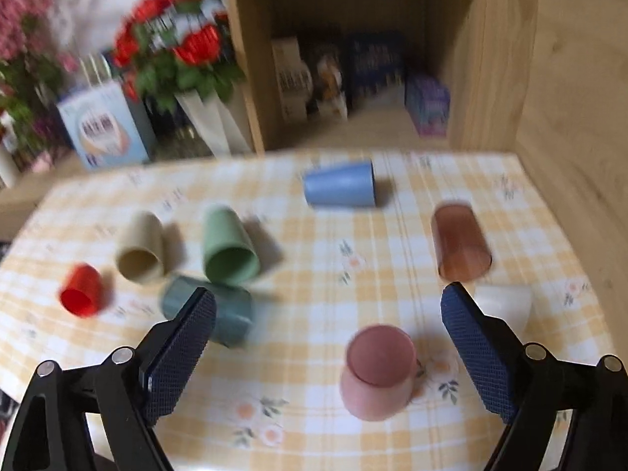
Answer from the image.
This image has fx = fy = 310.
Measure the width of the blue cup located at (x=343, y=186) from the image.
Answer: ~0.061 m
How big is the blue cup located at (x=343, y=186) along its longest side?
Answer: ~0.106 m
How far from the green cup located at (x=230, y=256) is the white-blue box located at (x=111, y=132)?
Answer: ~0.583 m
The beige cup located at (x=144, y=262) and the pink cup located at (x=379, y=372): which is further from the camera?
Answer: The beige cup
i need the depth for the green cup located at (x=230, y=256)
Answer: ~0.414 m
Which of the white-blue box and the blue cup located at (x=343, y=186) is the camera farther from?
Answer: The white-blue box
